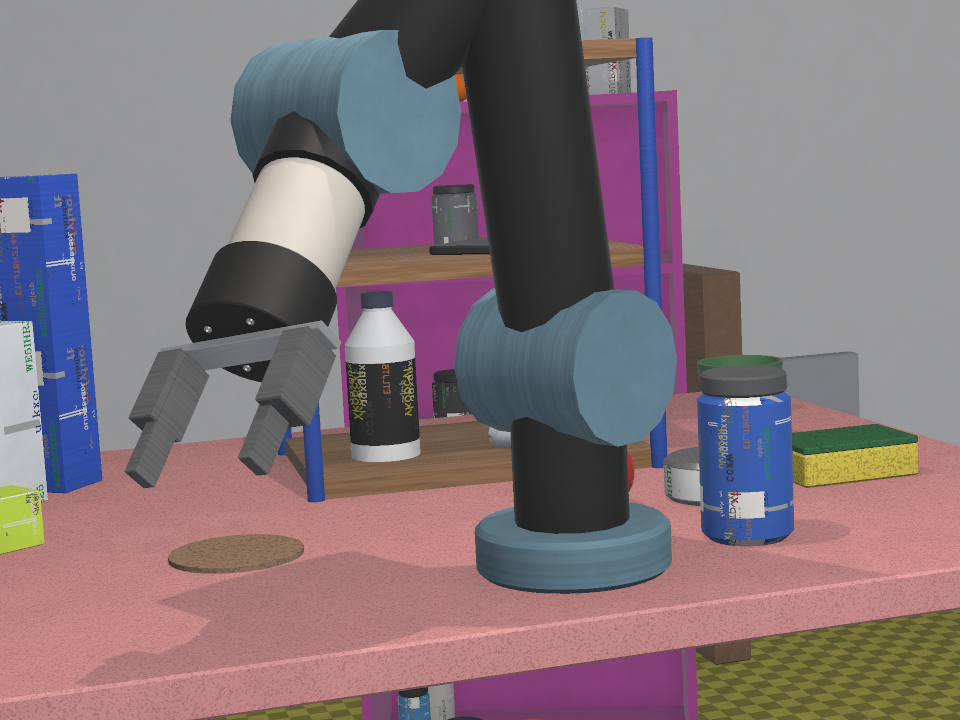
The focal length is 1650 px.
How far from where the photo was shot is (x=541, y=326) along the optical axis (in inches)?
43.51

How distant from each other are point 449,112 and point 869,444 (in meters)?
0.521

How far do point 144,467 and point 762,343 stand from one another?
4.042 meters

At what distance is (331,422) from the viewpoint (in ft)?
16.438

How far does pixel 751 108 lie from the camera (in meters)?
4.783

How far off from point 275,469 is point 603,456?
21.14 inches

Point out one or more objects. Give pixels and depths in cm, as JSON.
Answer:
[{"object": "coaster", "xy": [236, 553], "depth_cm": 124.6}, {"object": "sponge", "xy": [852, 455], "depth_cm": 139.3}]

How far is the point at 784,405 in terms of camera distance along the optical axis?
3.930 ft

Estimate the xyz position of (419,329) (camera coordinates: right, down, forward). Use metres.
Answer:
(-0.120, -0.061, 3.290)

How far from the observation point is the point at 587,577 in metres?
1.101

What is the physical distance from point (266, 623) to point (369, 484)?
37.9cm

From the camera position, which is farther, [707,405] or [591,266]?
[707,405]

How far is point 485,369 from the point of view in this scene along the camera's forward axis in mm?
1133

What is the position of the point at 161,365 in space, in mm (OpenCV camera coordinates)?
(-193, 3, 1004)

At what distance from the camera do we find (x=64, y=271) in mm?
1515

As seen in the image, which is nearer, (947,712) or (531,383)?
(531,383)

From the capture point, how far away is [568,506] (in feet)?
3.688

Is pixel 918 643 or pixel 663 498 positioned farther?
pixel 918 643
